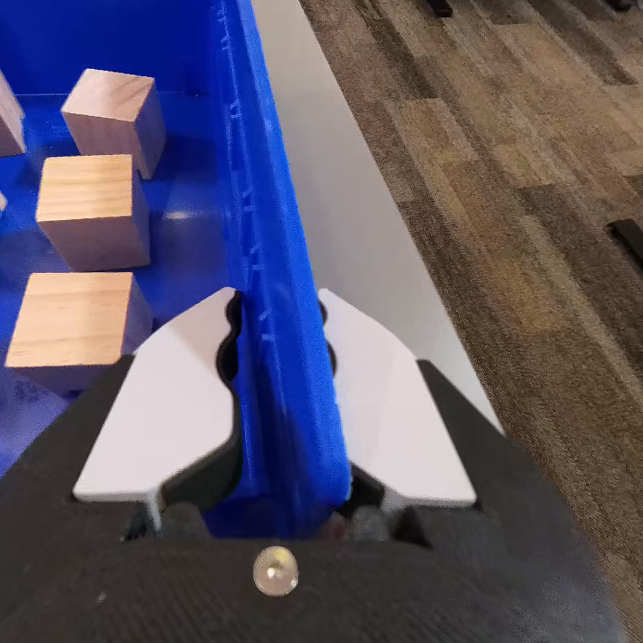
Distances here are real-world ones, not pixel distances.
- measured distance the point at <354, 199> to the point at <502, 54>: 79.1 inches
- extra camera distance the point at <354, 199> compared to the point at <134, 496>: 6.9 inches
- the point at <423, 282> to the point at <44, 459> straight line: 7.5 inches
